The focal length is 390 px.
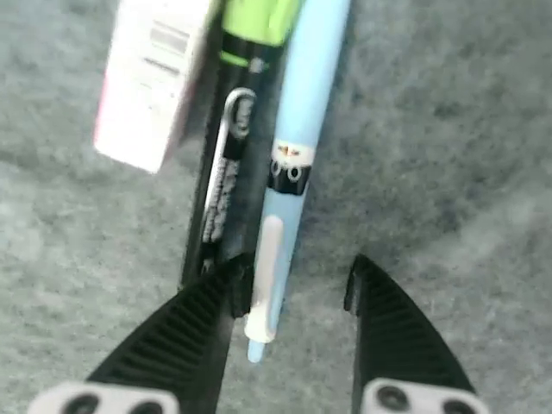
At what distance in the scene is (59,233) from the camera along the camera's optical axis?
11.9cm

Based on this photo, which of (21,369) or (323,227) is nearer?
(323,227)

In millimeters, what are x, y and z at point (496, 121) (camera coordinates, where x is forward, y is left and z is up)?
(98, -53, 22)

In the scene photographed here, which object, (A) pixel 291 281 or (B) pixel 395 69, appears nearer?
(B) pixel 395 69

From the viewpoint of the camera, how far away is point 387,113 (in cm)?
9.8

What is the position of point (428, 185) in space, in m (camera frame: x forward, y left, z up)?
(0.106, -0.039, 0.006)

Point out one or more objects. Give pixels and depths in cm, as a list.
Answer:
- light blue pen (297,113): 9.3 cm
- white eraser (156,78): 8.4 cm

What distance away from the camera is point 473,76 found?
0.093 m

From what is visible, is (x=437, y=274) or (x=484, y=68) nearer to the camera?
(x=484, y=68)

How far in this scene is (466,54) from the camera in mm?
92

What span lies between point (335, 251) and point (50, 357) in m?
0.114

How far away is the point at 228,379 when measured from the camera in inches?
5.68

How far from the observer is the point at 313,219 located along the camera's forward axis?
0.368 feet

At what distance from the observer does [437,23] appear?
0.089m

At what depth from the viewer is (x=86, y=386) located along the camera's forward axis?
0.239ft

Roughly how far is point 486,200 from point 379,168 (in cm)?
3.1

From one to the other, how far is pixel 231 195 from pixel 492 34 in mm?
75
